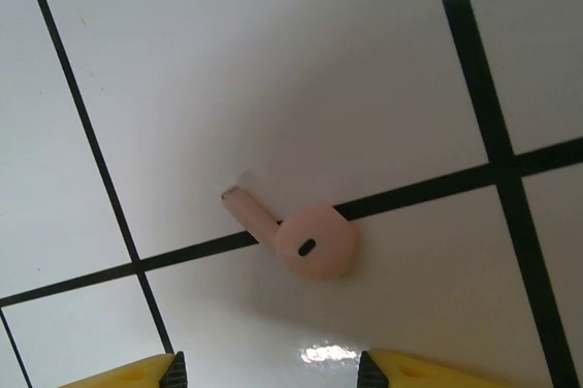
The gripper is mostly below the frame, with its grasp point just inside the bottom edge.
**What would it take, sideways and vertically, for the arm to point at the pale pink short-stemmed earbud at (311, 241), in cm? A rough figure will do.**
right 1 cm, then up 3 cm

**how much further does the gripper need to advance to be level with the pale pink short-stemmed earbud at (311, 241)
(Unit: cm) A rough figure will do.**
around 1 cm

